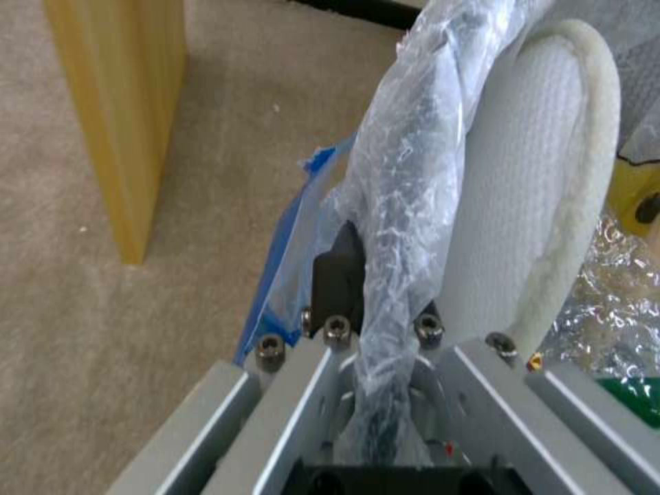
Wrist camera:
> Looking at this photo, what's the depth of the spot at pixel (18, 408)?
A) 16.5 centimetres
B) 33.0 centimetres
B) 33.0 centimetres
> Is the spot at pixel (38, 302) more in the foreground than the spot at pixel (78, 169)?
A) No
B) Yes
B) Yes
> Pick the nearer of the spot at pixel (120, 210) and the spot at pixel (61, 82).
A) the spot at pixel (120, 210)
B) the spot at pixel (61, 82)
A) the spot at pixel (120, 210)
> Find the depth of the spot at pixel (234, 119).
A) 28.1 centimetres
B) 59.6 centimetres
B) 59.6 centimetres
